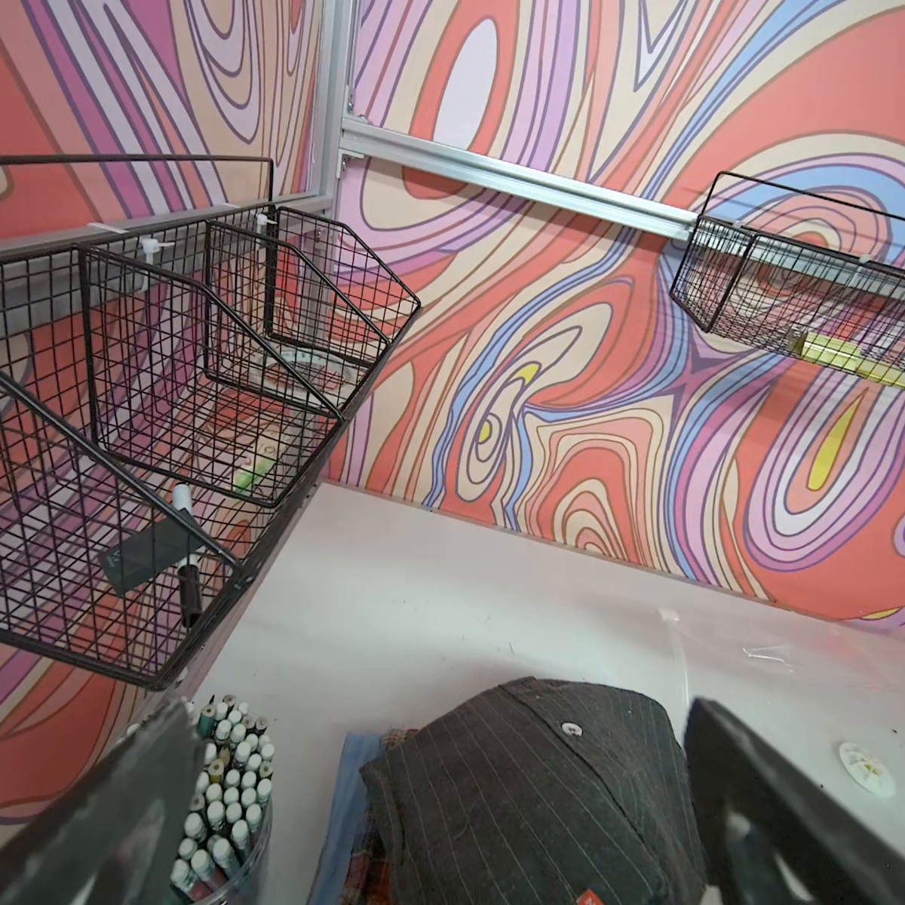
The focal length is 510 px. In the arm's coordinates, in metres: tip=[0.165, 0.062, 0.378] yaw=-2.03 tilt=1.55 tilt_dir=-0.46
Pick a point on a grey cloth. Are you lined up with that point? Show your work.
Grey cloth: pixel (532, 799)
Spot straight below the gripper: below the image
Error right in the image ~ 0.093 m
Error up in the image ~ 0.090 m
Image right, in the arm's axes = (cos(yaw), sin(yaw)) = (cos(-2.03), sin(-2.03)) = (-0.443, -0.896)
Image up, in the arm's axes = (-sin(yaw), cos(yaw)) = (0.896, -0.443)
Move = error right * image right + error up * image up = 0.093 * (-0.443, -0.896) + 0.090 * (0.896, -0.443) = (0.039, -0.123) m
Goal = tip + move = (0.165, 0.062) + (0.039, -0.123) = (0.204, -0.061) m
Distance to move = sqrt(0.039**2 + (-0.123)**2) = 0.129 m
Lined up (within 0.02 m)? 0.129 >= 0.02, so no
